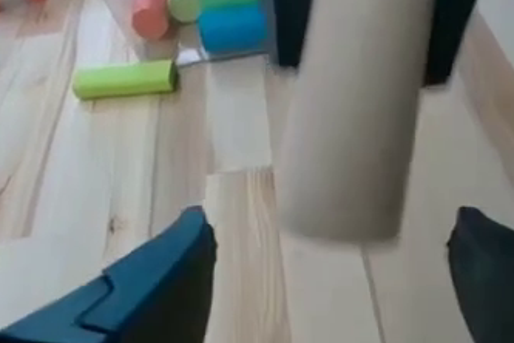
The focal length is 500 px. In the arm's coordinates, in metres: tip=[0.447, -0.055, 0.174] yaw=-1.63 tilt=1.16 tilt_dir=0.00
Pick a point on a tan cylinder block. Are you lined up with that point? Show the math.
Tan cylinder block: at (349, 112)
Going straight down, the gripper lands at: (330, 235)
Offset right in the image ≈ 0.006 m
Offset up in the image ≈ 0.015 m
Image right, in the arm's axes = (cos(yaw), sin(yaw)) = (cos(-1.63), sin(-1.63)) = (-0.059, -0.998)
Image up, in the arm's axes = (-sin(yaw), cos(yaw)) = (0.998, -0.059)
Move = offset right × image right + offset up × image up = 0.006 × (-0.059, -0.998) + 0.015 × (0.998, -0.059) = (0.015, -0.007) m
New position = tip + move = (0.447, -0.055) + (0.015, -0.007) = (0.462, -0.062) m
Distance to move = √(0.015² + (-0.007)²) = 0.017 m
Lined up (within 0.02 m)? 0.017 < 0.02, so yes
